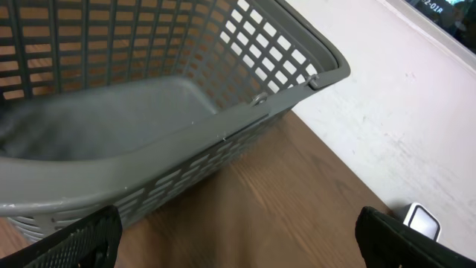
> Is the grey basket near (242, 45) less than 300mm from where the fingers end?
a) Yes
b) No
b
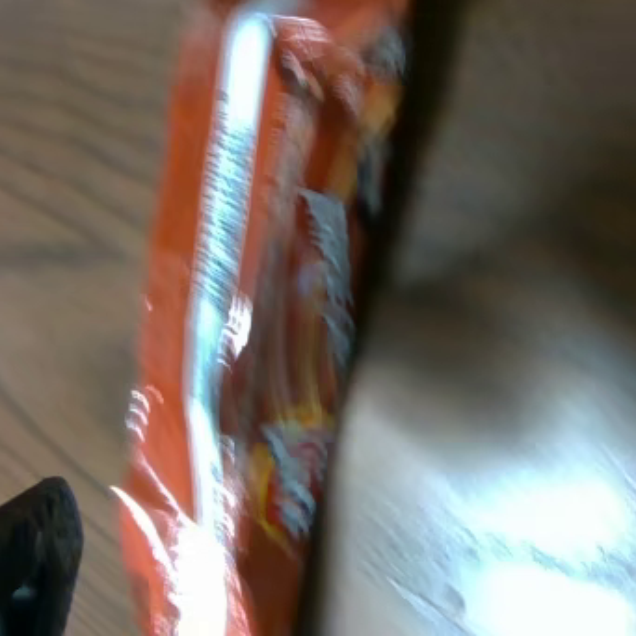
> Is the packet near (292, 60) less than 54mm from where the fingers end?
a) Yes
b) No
b
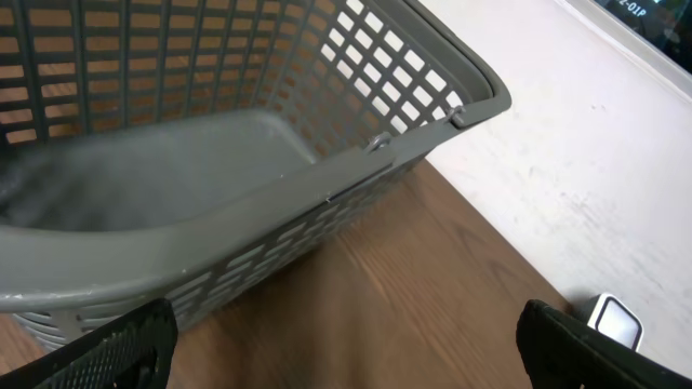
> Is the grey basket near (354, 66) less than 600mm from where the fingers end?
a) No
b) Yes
b
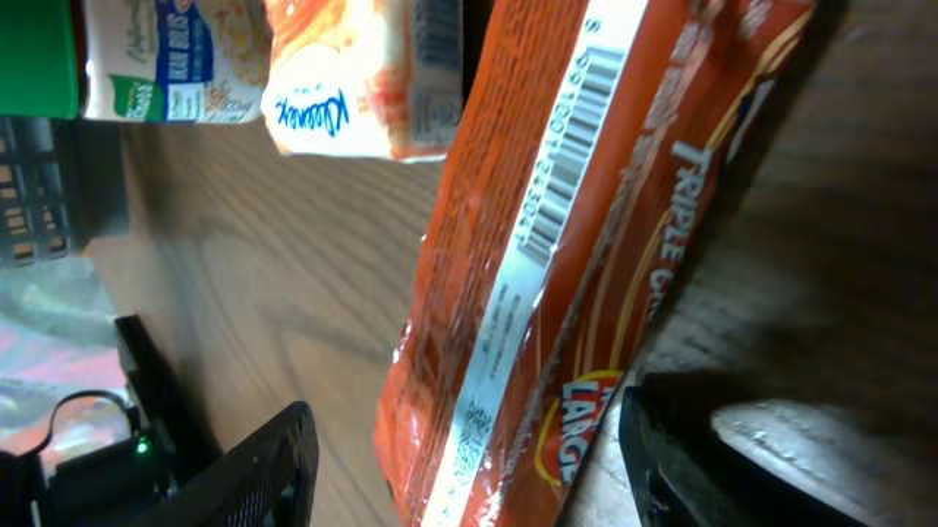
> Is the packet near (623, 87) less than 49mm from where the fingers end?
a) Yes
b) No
b
